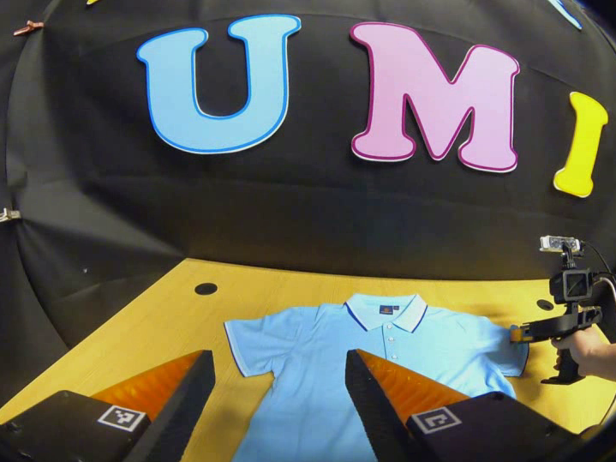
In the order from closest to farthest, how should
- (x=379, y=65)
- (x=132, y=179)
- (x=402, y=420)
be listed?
(x=402, y=420), (x=379, y=65), (x=132, y=179)

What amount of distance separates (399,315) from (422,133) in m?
0.39

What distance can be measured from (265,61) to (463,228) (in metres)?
0.54

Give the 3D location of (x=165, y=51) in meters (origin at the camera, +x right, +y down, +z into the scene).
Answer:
(-0.272, -0.405, 0.380)

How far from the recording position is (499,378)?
0.30m

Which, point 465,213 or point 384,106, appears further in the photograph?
point 465,213

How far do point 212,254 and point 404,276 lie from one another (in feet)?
1.56

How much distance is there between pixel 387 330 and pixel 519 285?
44.0 centimetres

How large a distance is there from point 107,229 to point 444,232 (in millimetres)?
802

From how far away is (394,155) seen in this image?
18.06 inches

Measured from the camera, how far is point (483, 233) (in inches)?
20.56

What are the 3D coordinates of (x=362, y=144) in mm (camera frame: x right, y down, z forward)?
(97, -170, 455)

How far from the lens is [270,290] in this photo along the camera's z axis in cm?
58.3

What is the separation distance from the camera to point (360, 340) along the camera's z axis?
433mm

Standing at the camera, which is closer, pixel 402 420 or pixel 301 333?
pixel 402 420

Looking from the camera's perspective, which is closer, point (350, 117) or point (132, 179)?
point (350, 117)

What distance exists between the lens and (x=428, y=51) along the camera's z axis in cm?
36.1

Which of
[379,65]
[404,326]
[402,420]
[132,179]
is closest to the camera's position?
[402,420]

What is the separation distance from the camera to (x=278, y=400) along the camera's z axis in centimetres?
30.5

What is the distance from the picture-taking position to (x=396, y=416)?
0.08 m

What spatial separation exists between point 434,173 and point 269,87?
347 mm

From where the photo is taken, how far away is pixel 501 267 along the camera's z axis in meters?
0.56

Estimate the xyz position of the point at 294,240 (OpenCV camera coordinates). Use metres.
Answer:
(-0.030, 0.023, 0.602)
